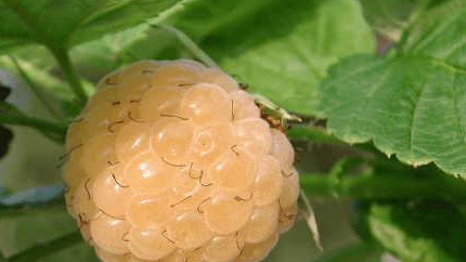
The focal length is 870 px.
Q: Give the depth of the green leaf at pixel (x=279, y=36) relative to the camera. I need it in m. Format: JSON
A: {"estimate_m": 0.106}
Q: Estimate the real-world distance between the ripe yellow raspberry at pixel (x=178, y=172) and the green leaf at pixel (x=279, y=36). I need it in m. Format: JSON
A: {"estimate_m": 0.042}
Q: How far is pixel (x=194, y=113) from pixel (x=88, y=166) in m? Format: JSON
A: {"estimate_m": 0.010}
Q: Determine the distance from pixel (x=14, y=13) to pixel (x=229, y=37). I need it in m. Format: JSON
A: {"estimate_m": 0.033}
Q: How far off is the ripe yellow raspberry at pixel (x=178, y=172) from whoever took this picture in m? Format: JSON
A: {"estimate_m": 0.070}
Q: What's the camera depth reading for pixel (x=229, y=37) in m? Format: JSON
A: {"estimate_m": 0.104}
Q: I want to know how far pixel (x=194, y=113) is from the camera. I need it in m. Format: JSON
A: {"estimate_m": 0.071}
